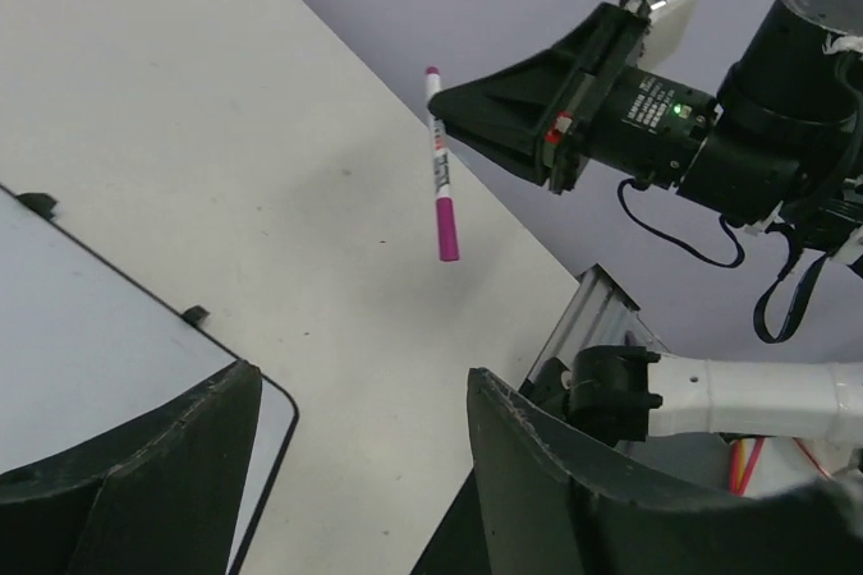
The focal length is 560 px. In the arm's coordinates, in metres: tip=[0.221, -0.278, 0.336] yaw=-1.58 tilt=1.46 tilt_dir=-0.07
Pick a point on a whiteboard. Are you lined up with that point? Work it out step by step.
Whiteboard: pixel (10, 350)
Where the gripper would land, going straight down: (154, 547)
Error right in the picture ≈ -0.129 m
Error up in the picture ≈ 0.124 m
Picture right, in the arm's axes = (cos(yaw), sin(yaw)) = (cos(-1.58), sin(-1.58)) = (-0.009, -1.000)
Picture up, in the arm's axes = (-sin(yaw), cos(yaw)) = (1.000, -0.009)
Move = error right · picture right + error up · picture up = -0.129 · (-0.009, -1.000) + 0.124 · (1.000, -0.009) = (0.125, 0.128) m
New position = tip + move = (0.221, -0.278) + (0.125, 0.128) = (0.346, -0.150) m
Length of the move = √(0.125² + 0.128²) = 0.179 m
Lined up (within 0.02 m)? 0.179 ≥ 0.02, so no
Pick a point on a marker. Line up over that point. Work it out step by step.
Marker: pixel (444, 205)
Where the gripper would land, going straight down: (154, 547)
Error right in the picture ≈ 0.097 m
Error up in the picture ≈ 0.178 m
Picture right, in the arm's axes = (cos(yaw), sin(yaw)) = (cos(-1.58), sin(-1.58)) = (-0.009, -1.000)
Picture up, in the arm's axes = (-sin(yaw), cos(yaw)) = (1.000, -0.009)
Move = error right · picture right + error up · picture up = 0.097 · (-0.009, -1.000) + 0.178 · (1.000, -0.009) = (0.177, -0.099) m
New position = tip + move = (0.221, -0.278) + (0.177, -0.099) = (0.398, -0.377) m
Length of the move = √(0.177² + (-0.099)²) = 0.203 m
Lined up already (within 0.02 m)? 0.203 ≥ 0.02, so no
